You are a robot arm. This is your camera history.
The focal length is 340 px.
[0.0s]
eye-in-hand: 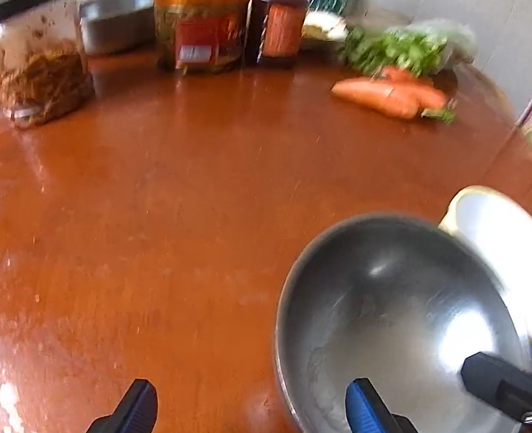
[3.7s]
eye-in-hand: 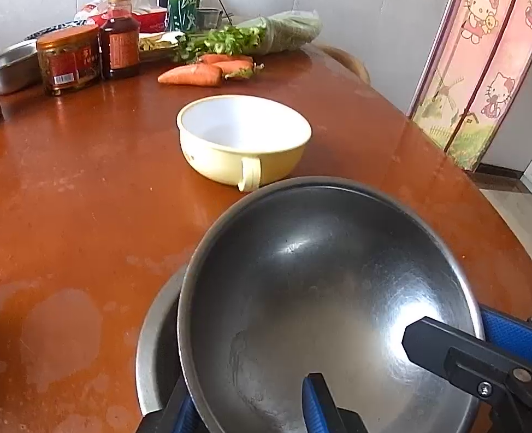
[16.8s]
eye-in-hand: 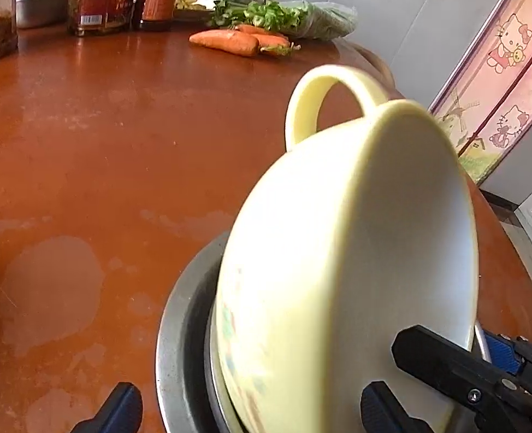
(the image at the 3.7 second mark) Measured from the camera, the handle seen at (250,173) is 9.5 inches away.
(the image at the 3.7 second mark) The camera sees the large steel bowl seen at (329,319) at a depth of 5.4 inches.
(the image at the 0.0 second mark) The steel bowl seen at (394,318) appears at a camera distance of 5.3 inches.
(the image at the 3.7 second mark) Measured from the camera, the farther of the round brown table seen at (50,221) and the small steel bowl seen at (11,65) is the small steel bowl.
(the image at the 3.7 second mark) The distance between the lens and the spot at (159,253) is 8.7 inches.
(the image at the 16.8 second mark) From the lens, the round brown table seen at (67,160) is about 7.9 inches away.
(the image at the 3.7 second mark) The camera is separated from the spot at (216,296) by 4.6 inches.
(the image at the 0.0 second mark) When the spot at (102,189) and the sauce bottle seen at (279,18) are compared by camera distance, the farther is the sauce bottle seen at (279,18).
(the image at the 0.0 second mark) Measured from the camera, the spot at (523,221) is 7.7 inches away.
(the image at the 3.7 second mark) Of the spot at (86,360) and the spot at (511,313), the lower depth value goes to the spot at (86,360).
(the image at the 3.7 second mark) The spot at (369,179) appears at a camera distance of 13.0 inches.
